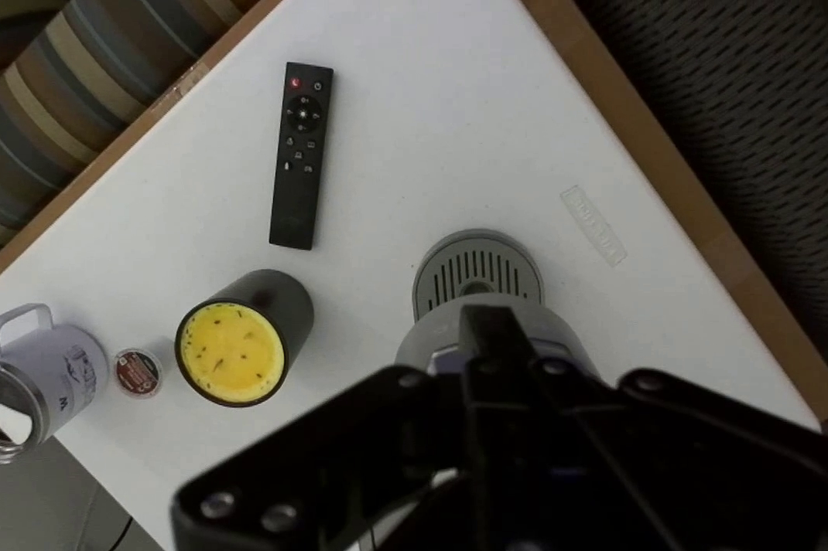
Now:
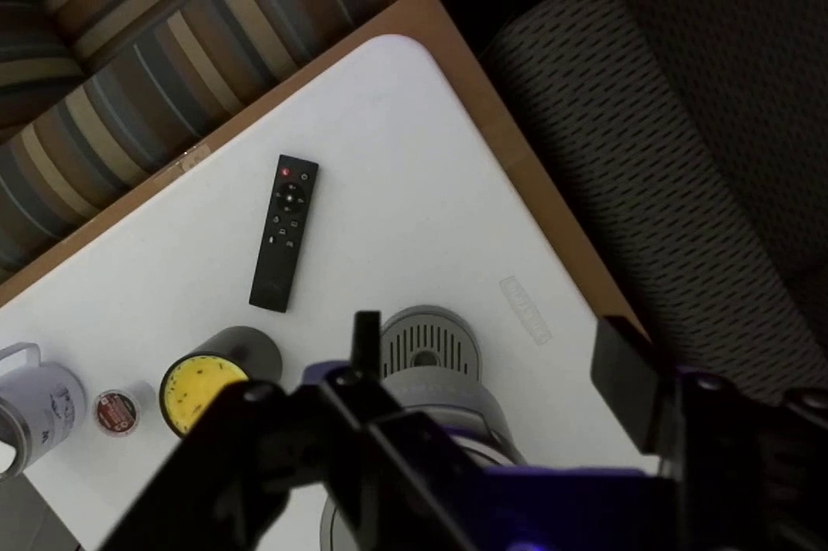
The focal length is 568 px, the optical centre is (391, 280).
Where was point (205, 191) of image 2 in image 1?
[206, 116]
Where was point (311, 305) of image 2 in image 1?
[339, 239]
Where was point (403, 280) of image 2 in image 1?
[444, 202]
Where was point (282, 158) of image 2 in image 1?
[290, 67]
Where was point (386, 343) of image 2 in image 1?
[429, 276]
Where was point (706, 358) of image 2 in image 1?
[817, 268]
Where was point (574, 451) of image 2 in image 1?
hidden
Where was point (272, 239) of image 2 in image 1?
[287, 165]
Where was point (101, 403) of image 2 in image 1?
[120, 363]
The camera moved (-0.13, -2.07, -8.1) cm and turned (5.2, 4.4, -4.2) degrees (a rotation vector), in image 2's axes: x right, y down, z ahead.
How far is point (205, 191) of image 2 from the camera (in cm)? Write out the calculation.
Match in image 1: (206, 116)
Lens distortion: small
Without the rotation = (206, 116) rotated by (-5.2, -4.4, 4.2) degrees = (172, 152)
Disparity in y = 152 - 191 = -39 px
Pixels from centre = 152 - 280 = -128 px
Depth = (focal length × move down - pixels from centre × move ahead) / disparity = (568 × (-2.07) - (-128) × (-8.1)) / (-39) = (-1175.76 - 1036.8) / (-39) = -2212.56 / (-39) = 56.7 cm
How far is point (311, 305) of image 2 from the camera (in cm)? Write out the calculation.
Match in image 1: (339, 239)
Lens distortion: small
Without the rotation = (339, 239) rotated by (-5.2, -4.4, 4.2) degrees = (296, 285)
Disparity in y = 285 - 305 = -20 px
Pixels from centre = 285 - 280 = 5 px
Depth = (focal length × move down - pixels from centre × move ahead) / disparity = (568 × (-2.07) - 5 × (-8.1)) / (-20) = (-1175.76 - (-40.5)) / (-20) = -1135.26 / (-20) = 56.8 cm
